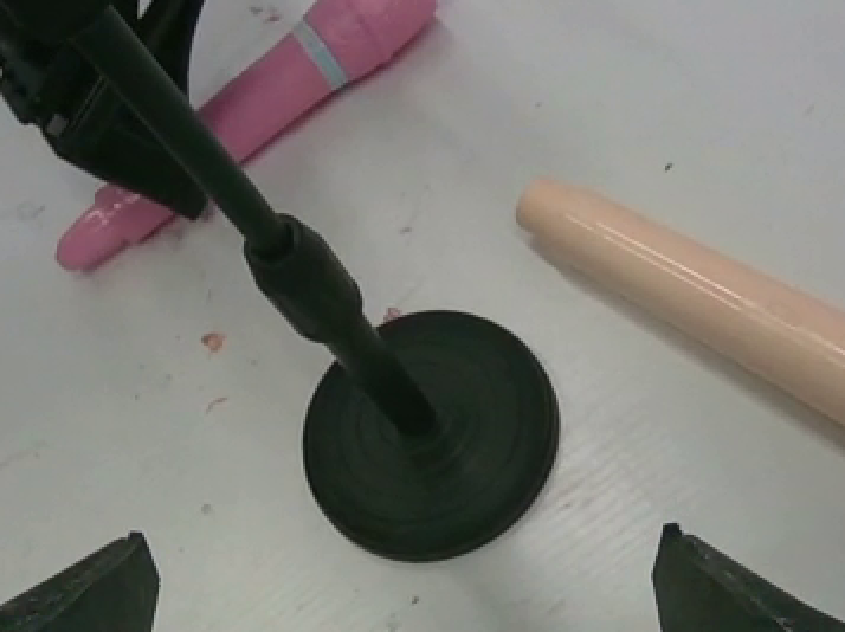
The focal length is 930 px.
**The pink microphone at x=375, y=10 sits on which side of the fingers, left or right? Tell me briefly.**
Hmm, left.

**Straight-line distance, gripper fingertips to the black stand at x=431, y=413? Tell me briefly.**
Distance is 0.229 metres.

**How far is the pink microphone at x=375, y=10 beyond where the jaws currently end, along the gripper axis? Tell me briefly.**
I'd say 0.373 metres.

